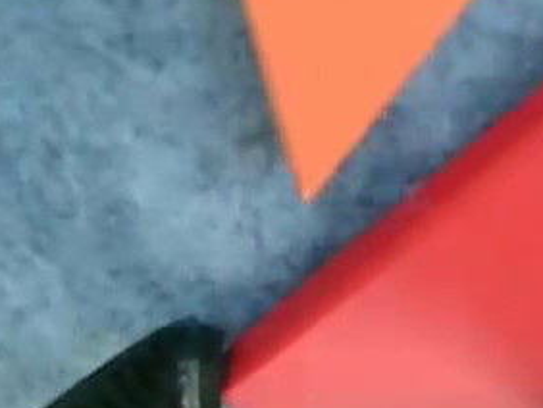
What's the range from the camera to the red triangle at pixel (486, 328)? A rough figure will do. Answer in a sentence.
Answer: The depth of the red triangle at pixel (486, 328) is 10cm.
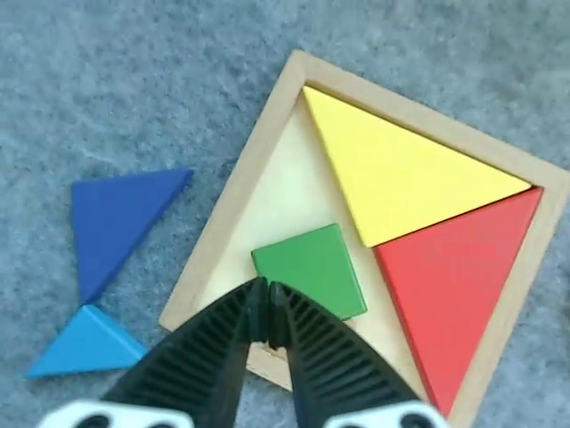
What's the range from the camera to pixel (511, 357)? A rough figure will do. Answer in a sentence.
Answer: The depth of pixel (511, 357) is 16cm.
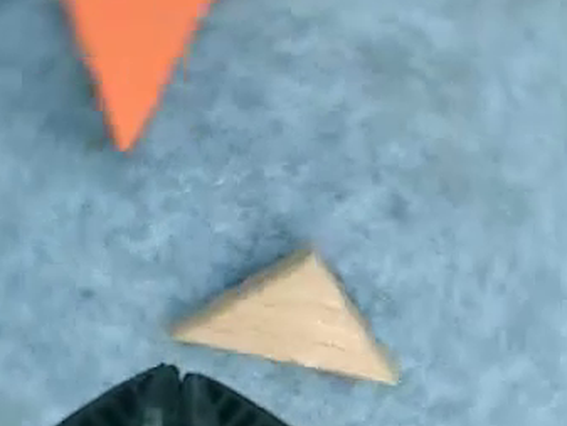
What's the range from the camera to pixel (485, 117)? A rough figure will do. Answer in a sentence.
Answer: The depth of pixel (485, 117) is 16cm.
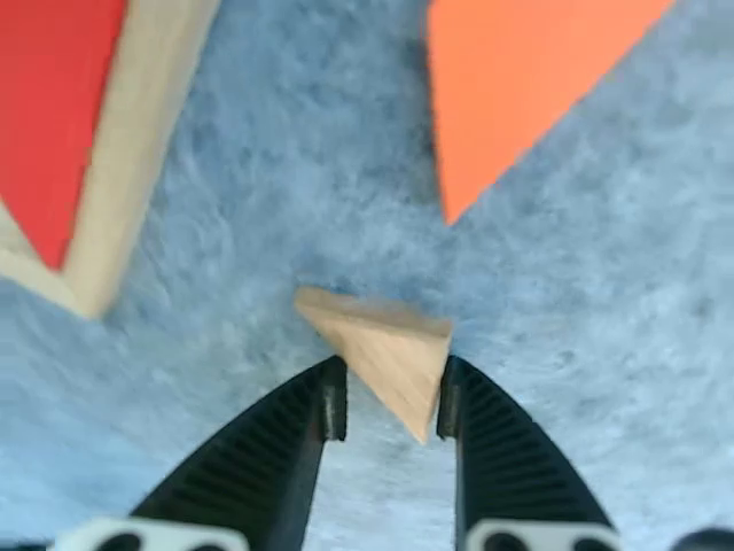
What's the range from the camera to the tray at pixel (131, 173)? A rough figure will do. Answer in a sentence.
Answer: The depth of the tray at pixel (131, 173) is 10cm.
